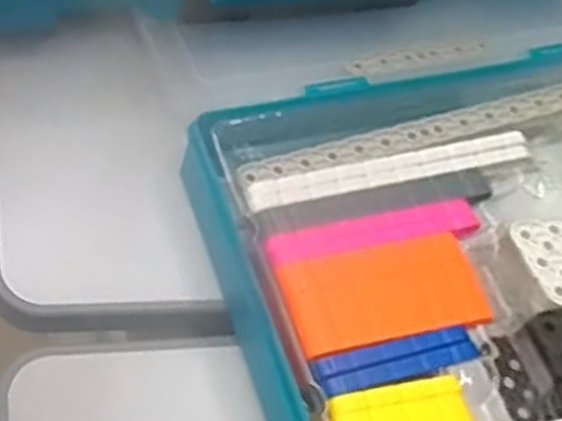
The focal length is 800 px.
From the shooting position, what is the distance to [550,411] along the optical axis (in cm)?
32.7

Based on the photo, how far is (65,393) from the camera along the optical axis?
314 mm

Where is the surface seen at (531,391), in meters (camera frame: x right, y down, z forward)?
(0.082, 0.064, 0.327)

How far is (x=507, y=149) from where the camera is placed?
38.2cm

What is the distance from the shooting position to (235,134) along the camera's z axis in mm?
351

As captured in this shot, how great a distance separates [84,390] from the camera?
31.8 centimetres

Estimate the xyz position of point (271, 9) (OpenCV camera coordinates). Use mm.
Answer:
(-7, -95, 395)

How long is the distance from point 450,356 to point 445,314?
17 millimetres

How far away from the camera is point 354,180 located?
0.35 m

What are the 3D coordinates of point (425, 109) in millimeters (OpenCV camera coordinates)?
(58, -45, 389)

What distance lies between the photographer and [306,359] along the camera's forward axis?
309mm

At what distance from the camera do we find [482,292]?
1.136 ft

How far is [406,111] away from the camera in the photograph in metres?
0.39
